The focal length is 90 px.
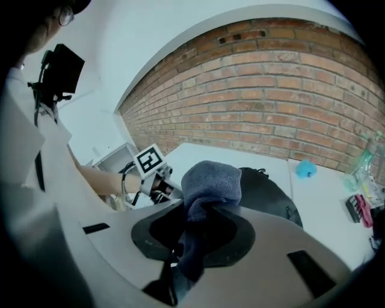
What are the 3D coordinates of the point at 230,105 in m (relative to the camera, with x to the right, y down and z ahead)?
(0.201, -0.268, 0.450)

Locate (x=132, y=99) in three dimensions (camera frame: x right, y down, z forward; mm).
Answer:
(-870, -775, 1024)

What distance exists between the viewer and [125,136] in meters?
1.898

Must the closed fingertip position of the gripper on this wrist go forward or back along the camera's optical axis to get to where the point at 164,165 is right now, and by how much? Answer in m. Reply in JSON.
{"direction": "forward", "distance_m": 0.112}

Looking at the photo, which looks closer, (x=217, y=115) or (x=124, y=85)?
(x=217, y=115)

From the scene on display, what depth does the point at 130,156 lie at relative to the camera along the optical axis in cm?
200.1

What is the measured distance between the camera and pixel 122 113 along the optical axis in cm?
157.4

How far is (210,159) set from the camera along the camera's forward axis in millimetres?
566

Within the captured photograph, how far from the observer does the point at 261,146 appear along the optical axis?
45.6cm

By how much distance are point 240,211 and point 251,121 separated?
50.2 cm

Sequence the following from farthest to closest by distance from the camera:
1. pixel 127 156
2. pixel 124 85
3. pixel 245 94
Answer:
pixel 127 156
pixel 124 85
pixel 245 94

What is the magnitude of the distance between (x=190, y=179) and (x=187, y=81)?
2.123 ft

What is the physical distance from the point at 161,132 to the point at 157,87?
19.04 inches

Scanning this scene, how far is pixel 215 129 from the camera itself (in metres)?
0.589

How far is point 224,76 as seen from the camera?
1.218 feet

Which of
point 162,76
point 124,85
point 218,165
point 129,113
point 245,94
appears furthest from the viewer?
point 129,113

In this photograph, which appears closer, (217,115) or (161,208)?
(161,208)

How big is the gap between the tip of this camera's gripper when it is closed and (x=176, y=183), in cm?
38.1

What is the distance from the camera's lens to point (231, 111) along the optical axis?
46.3 centimetres

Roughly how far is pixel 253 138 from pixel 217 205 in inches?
20.55

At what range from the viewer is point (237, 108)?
432mm

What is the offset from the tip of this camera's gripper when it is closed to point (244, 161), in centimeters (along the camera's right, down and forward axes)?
(29.4, -0.8, 36.8)

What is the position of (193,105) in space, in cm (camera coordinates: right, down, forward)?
(-0.4, -33.8, 58.4)

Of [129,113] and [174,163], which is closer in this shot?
[174,163]

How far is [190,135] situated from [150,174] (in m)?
0.614

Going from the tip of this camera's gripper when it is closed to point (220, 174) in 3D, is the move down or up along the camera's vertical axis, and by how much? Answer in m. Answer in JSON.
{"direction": "up", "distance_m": 0.031}

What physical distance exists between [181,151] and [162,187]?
52.8 cm
